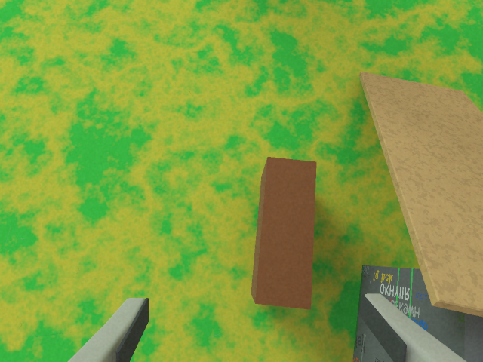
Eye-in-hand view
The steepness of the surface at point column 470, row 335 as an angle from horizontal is 0 deg.
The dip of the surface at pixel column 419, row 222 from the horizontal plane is 32 deg.
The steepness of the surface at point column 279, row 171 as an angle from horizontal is 0 deg.
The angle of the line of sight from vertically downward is 15 deg.
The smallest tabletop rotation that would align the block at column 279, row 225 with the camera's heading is 2 deg.
